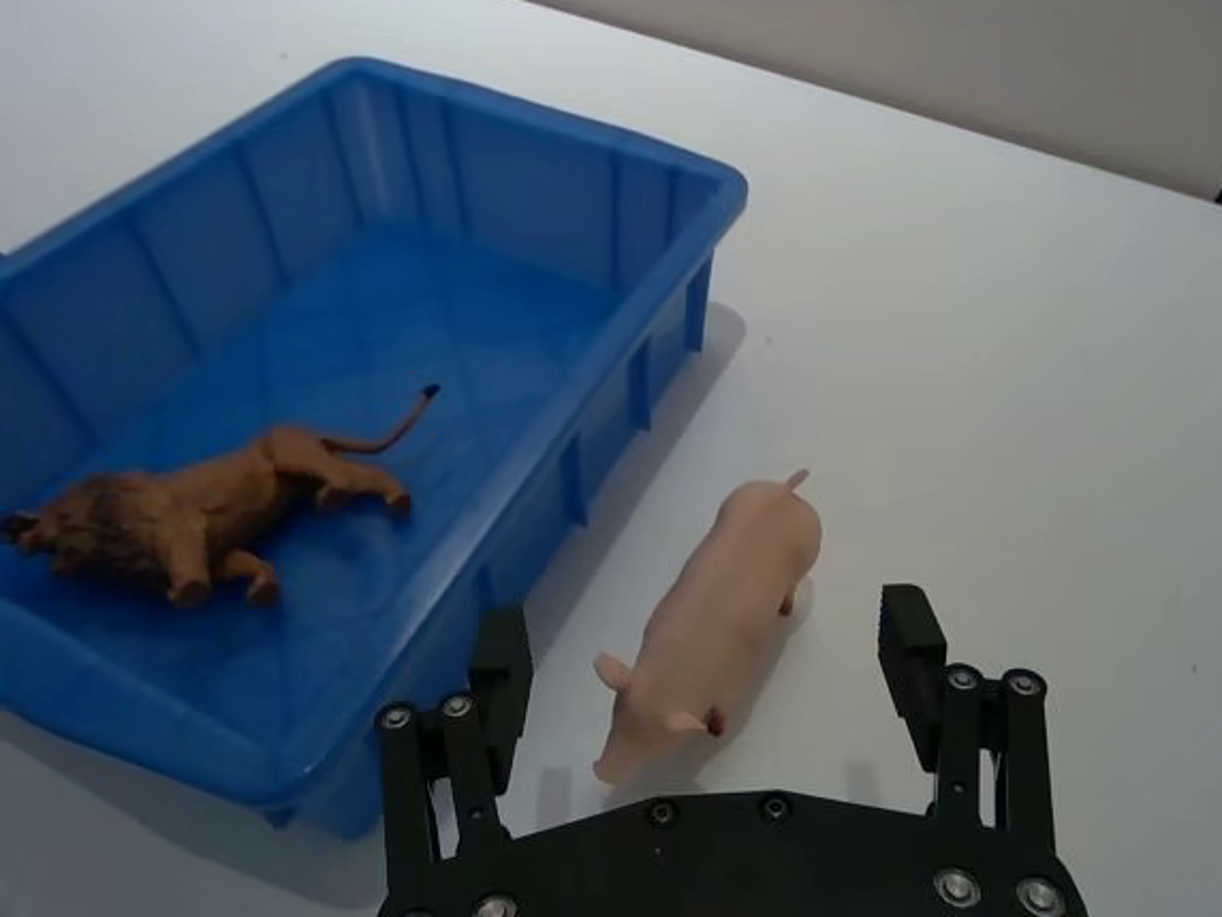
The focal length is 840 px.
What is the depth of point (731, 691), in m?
0.215
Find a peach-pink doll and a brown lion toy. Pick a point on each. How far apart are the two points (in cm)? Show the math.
Peach-pink doll: pixel (721, 603), depth ≈ 21.6 cm
Brown lion toy: pixel (178, 503), depth ≈ 23.6 cm
Gap across the image ≈ 15.4 cm
Depth gap = 23.6 − 21.6 = 2.0 cm
Straight-line distance = √(gap across the image² + depth gap²) = √(15.4² + 2.0²) = 15.5 cm
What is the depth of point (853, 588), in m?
0.272
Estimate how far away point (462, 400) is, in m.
0.310
